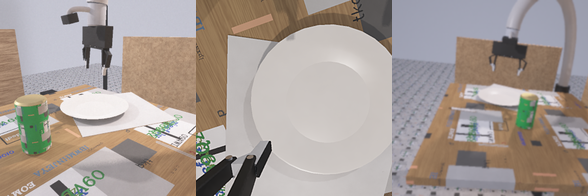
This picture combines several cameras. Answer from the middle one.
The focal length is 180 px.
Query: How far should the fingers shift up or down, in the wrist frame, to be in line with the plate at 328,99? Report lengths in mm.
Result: 3 mm up.
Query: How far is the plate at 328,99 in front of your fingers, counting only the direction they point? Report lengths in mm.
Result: 128 mm.
